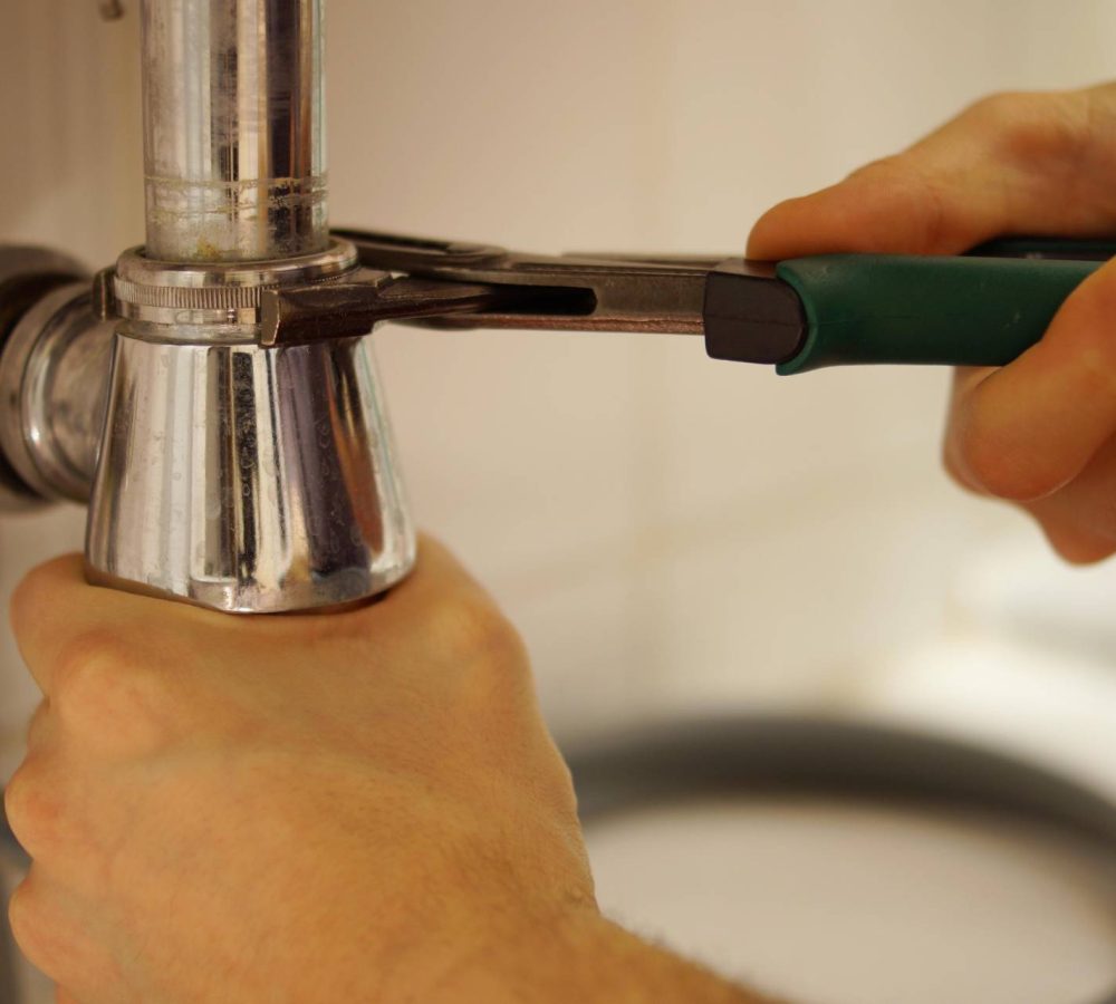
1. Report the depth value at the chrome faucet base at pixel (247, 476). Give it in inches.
It's roughly 15.9 in from the lens.
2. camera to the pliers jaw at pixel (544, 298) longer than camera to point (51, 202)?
no
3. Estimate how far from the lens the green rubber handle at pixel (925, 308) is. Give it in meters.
It's 0.409 m away.
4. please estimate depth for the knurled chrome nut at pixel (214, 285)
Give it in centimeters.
About 39.7 cm from the camera.
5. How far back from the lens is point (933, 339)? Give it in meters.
Somewhere near 0.411 m.
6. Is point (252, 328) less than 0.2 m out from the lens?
no
